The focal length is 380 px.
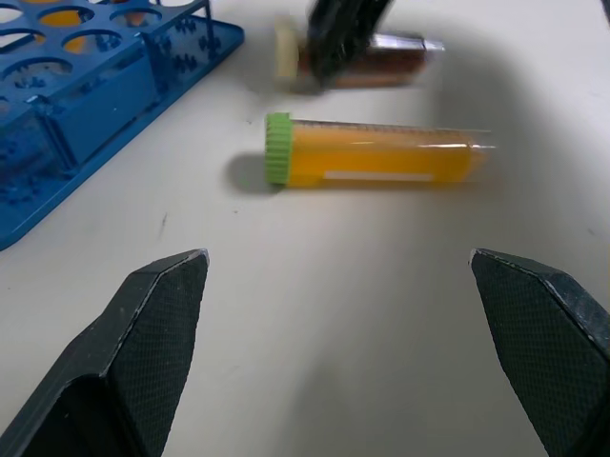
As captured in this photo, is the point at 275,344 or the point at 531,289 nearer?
the point at 531,289

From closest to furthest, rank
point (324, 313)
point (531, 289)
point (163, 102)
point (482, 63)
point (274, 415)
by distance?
1. point (531, 289)
2. point (274, 415)
3. point (324, 313)
4. point (163, 102)
5. point (482, 63)

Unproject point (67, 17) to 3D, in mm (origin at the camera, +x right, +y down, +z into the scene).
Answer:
(-139, -124, 218)

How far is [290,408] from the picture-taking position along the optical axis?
124 millimetres

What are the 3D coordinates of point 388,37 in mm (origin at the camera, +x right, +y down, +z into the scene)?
(55, -127, 247)

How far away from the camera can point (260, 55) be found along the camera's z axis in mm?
290

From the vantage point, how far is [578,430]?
61 mm

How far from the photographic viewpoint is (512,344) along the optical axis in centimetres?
8.2

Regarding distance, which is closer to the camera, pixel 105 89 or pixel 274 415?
pixel 274 415

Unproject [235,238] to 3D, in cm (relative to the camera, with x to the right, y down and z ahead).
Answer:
(-3.2, 0.4, 17.2)

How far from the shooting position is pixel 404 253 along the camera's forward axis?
6.73 inches

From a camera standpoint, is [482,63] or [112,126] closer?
[112,126]

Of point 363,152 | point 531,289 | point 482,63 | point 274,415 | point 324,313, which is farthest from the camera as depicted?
point 482,63

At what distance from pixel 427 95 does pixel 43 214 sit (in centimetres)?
24.3

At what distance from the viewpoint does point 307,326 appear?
14.5 cm

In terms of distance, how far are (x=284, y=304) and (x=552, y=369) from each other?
99mm

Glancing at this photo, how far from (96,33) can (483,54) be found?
28.8 centimetres

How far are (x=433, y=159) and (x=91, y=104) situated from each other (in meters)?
0.17

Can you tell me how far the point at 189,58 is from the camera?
0.25 meters

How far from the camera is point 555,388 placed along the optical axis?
0.07 m

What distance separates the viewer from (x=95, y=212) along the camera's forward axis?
180mm

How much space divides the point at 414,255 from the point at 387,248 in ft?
0.04

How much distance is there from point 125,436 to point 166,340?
0.058 ft
